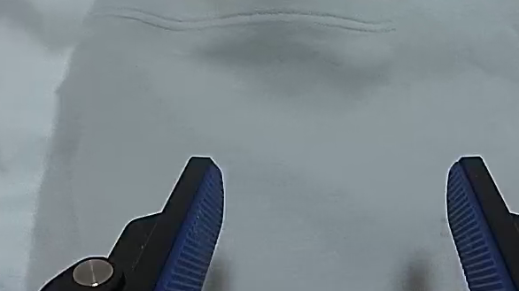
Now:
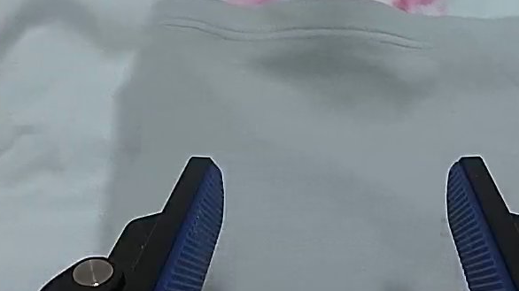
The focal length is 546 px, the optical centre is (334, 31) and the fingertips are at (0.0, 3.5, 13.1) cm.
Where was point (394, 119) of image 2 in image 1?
[344, 108]
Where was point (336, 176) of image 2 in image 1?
[280, 171]
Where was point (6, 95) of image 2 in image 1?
out of view
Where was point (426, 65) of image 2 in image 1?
[381, 49]
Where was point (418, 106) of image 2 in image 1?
[373, 93]
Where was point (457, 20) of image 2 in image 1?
[415, 0]
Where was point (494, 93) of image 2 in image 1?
[456, 77]
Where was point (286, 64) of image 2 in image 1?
[230, 52]
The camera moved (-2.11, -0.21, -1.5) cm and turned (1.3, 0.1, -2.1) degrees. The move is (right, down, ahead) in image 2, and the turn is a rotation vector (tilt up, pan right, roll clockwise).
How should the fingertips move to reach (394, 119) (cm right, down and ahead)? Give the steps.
Same point in image 1: (344, 108)
Lens distortion: small
Corrected for the turn = (344, 108) rotated by (-1.3, -0.1, 2.1) degrees = (340, 121)
Disparity in x = 340 - 394 = -54 px
Pixels from centre = 340 - 334 = 6 px
Depth = (focal length * move right - pixels from centre * move ahead) / disparity = (546 * (-2.11) - 6 * (-1.5)) / (-54) = (-1152.06 - (-9)) / (-54) = -1143.06 / (-54) = 21.2 cm
Right of the camera = (x - centre x) * depth / focal length = (394 - 334) * 21.2 / 546 = 2.3 cm
Down from the camera = (y - centre y) * depth / focal length = (119 - 31) * 21.2 / 546 = 3.4 cm
Offset = (right, down, depth) - fingertips = (2.3, 3.4, 21.2) - (0.0, 3.5, 13.1) = (2.3, -0.1, 8.1) cm
Between the fingers? no
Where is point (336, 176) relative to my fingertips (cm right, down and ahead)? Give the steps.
Same point in image 1: (280, 171)
Lens distortion: small
Corrected for the turn = (280, 171) rotated by (-1.3, -0.1, 2.1) degrees = (273, 182)
Disparity in x = 273 - 336 = -63 px
Pixels from centre = 273 - 334 = -61 px
Depth = (focal length * move right - pixels from centre * move ahead) / disparity = (546 * (-2.11) - (-61) * (-1.5)) / (-63) = (-1152.06 - 91.5) / (-63) = -1243.56 / (-63) = 19.7 cm
Right of the camera: about 0.1 cm
Down from the camera: about 5.4 cm
Offset = (right, down, depth) - fingertips = (0.1, 5.4, 19.7) - (0.0, 3.5, 13.1) = (0.1, 1.9, 6.6) cm
Between the fingers? no
